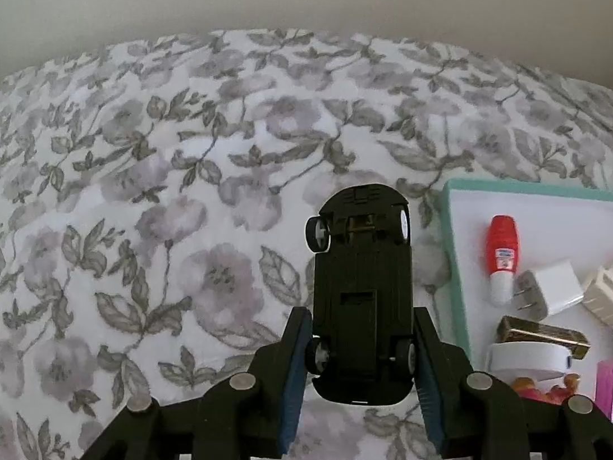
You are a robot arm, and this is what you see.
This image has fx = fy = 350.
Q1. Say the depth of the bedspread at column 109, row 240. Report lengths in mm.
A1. 250mm.

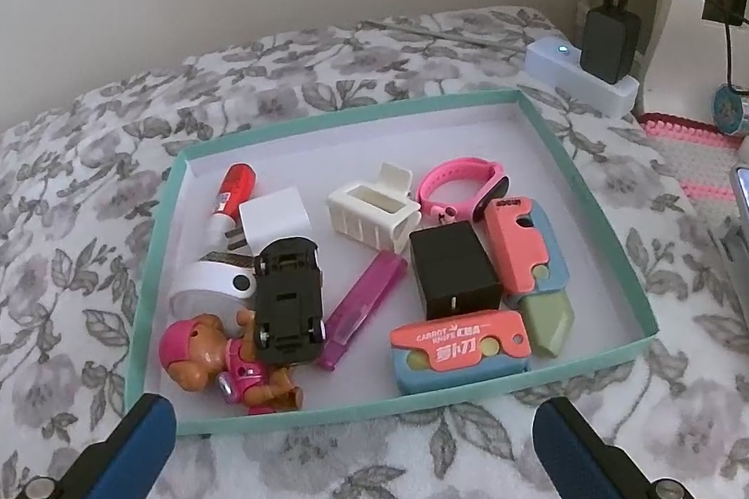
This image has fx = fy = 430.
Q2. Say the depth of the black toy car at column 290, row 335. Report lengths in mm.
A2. 202mm.

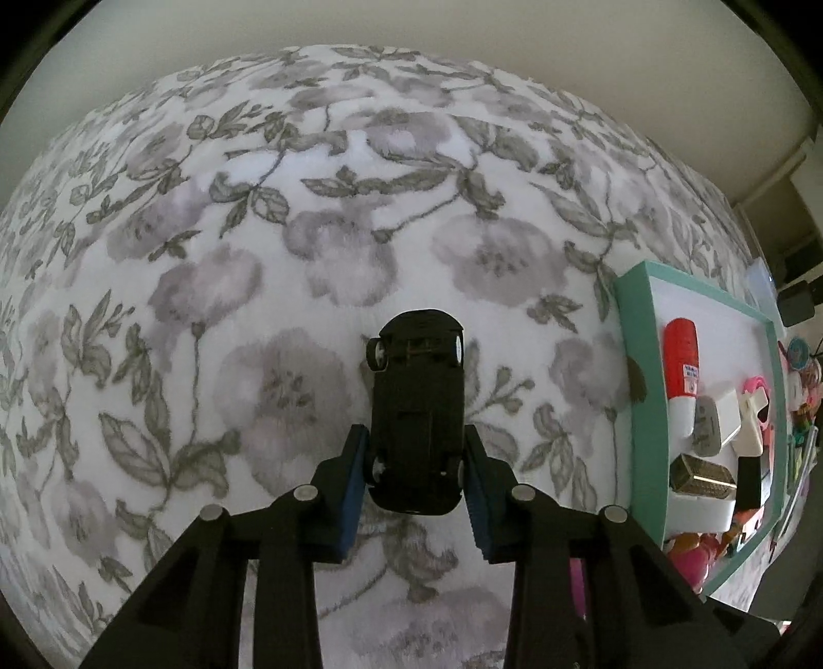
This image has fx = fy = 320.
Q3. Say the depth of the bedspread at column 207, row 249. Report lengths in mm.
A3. 136mm.

